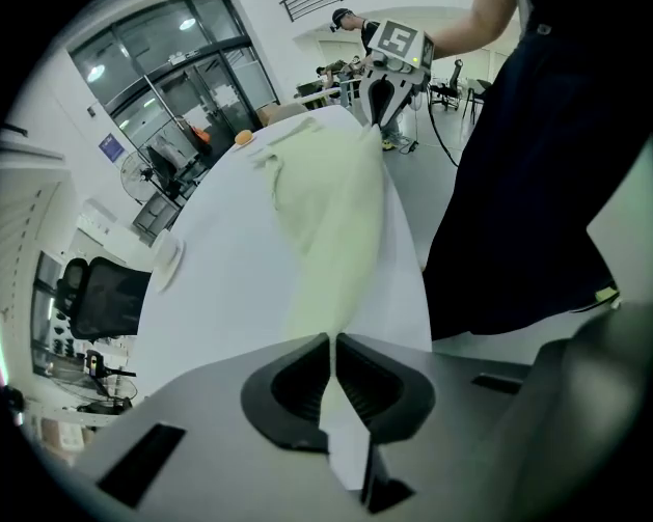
Taking 520 mm as the threshold, is the spot at pixel column 401, row 179 beyond it from the camera? (yes/no)
Answer:
Yes.
Quick one: depth of the spot at pixel column 265, row 186 (millimeters)? No need to be exact.
Answer:
309
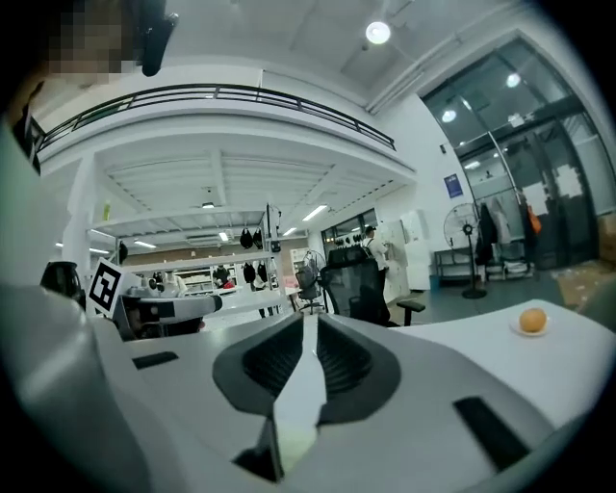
Taking 500 mm as the threshold, is the spot at pixel column 175, row 265 beyond it from the camera? (yes/no)
Answer:
Yes.
Quick one: depth of the spot at pixel column 394, row 247 (millimeters)? No need to be exact.
Answer:
3045
